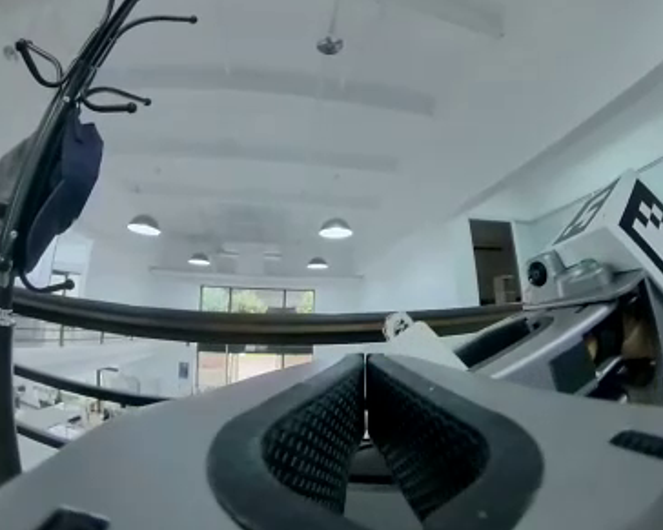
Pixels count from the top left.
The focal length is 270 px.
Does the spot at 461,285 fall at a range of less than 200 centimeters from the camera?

no

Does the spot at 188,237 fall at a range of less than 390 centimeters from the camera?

no

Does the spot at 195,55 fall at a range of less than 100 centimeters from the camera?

no

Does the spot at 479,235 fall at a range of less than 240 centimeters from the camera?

no

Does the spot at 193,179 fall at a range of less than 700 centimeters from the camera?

yes

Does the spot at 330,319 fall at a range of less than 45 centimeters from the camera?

no

